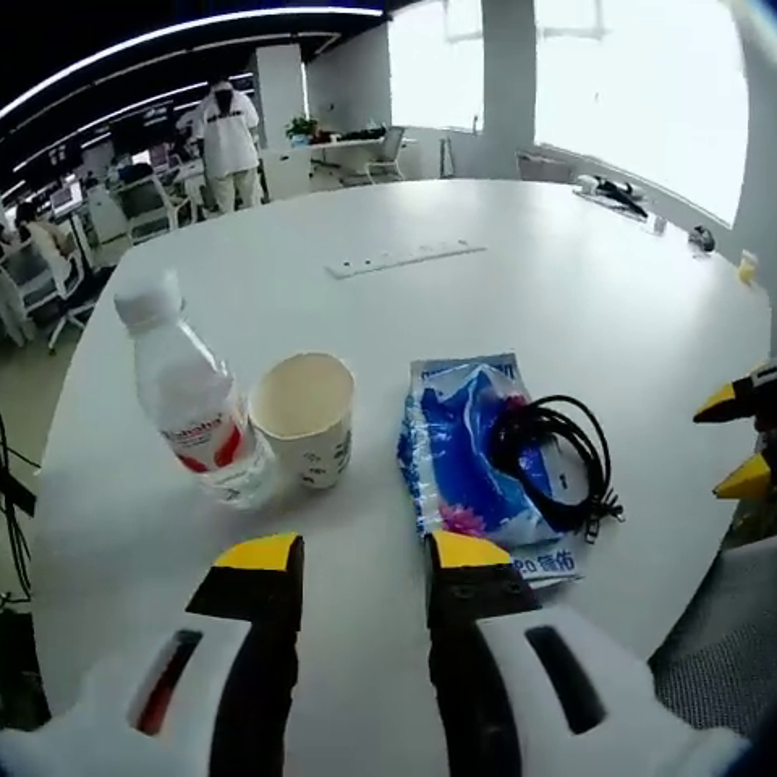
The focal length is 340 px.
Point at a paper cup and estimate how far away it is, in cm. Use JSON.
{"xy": [301, 400], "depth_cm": 23.8}
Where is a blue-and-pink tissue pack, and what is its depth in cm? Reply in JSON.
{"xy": [457, 397], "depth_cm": 25.8}
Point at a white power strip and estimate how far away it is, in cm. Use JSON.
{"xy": [342, 267], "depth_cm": 51.1}
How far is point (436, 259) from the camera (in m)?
0.525
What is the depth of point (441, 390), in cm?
26.4
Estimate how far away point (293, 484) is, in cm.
25.1
